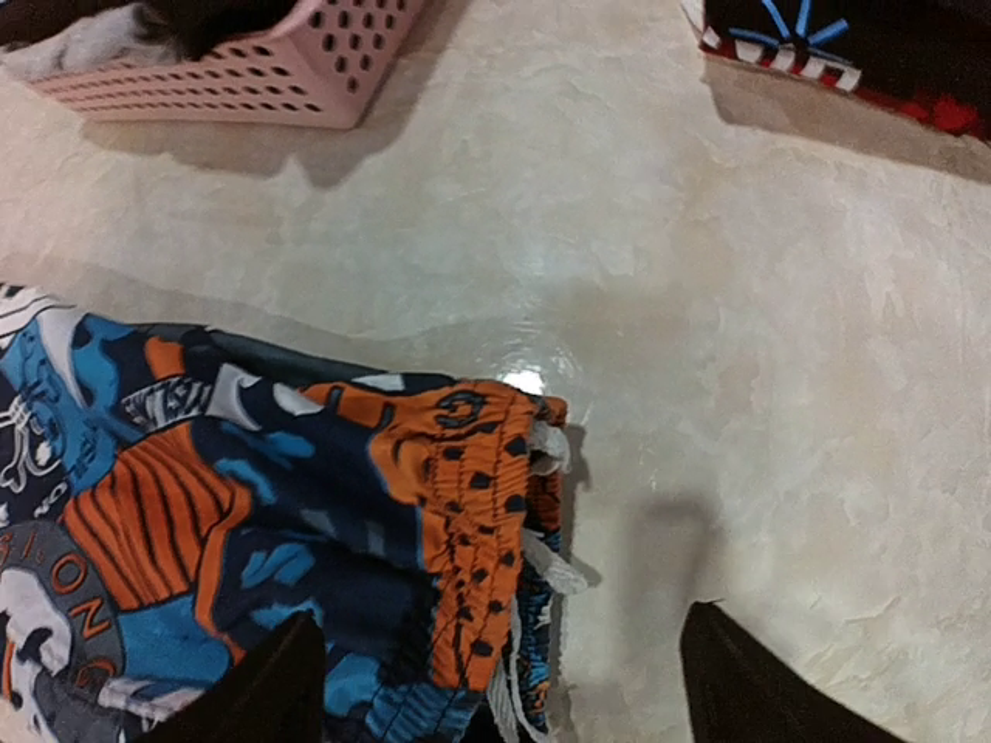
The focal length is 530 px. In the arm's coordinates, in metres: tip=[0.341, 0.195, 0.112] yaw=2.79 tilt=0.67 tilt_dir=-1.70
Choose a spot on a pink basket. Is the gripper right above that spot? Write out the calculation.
Pink basket: pixel (315, 70)
Where the gripper would land: (539, 583)
Gap right in the picture ~ -0.083 m
Gap up in the picture ~ 0.197 m
Picture right, in the arm's axes = (cos(yaw), sin(yaw)) = (cos(2.79), sin(2.79)) = (-0.939, 0.344)
Picture up, in the arm's axes = (-sin(yaw), cos(yaw)) = (-0.344, -0.939)
Move = gap right * picture right + gap up * picture up = -0.083 * (-0.939, 0.344) + 0.197 * (-0.344, -0.939) = (0.010, -0.214) m
Target = tip + move = (0.341, 0.195) + (0.010, -0.214) = (0.351, -0.019) m
Distance to move = sqrt(0.010**2 + (-0.214)**2) = 0.214 m
Lined up (within 0.02 m)? 0.214 >= 0.02, so no
